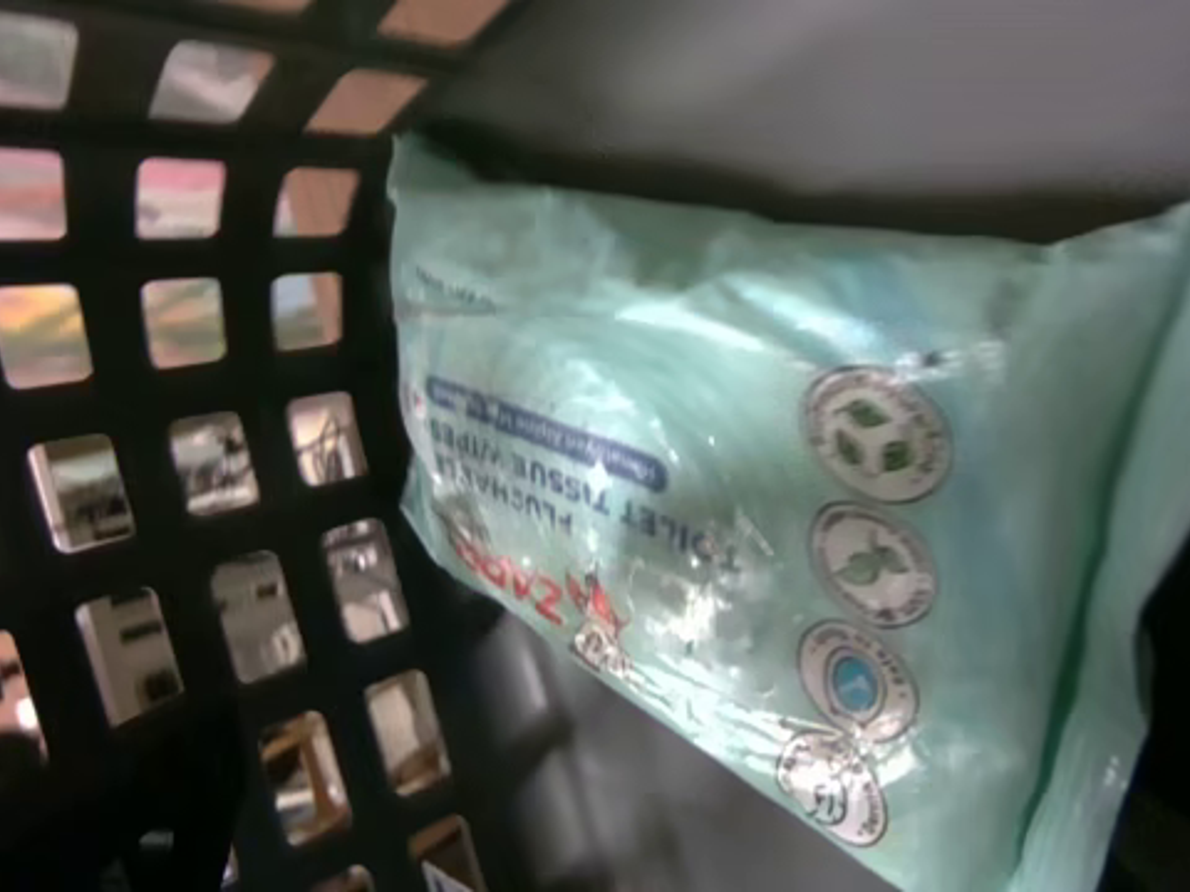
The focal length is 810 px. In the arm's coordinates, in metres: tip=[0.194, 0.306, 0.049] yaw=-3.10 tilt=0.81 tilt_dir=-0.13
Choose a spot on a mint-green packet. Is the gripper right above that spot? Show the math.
Mint-green packet: pixel (821, 459)
Spot straight below the gripper: (685, 686)
Error right in the image ~ 0.016 m
Error up in the image ~ 0.035 m
Image right, in the arm's axes = (cos(yaw), sin(yaw)) = (cos(-3.10), sin(-3.10)) = (-0.999, -0.042)
Image up, in the arm's axes = (-sin(yaw), cos(yaw)) = (0.042, -0.999)
Move = error right * image right + error up * image up = 0.016 * (-0.999, -0.042) + 0.035 * (0.042, -0.999) = (-0.015, -0.036) m
Target = tip + move = (0.194, 0.306) + (-0.015, -0.036) = (0.179, 0.270) m
Distance to move = sqrt((-0.015)**2 + (-0.036)**2) = 0.039 m
Lined up (within 0.02 m)? 0.039 >= 0.02, so no
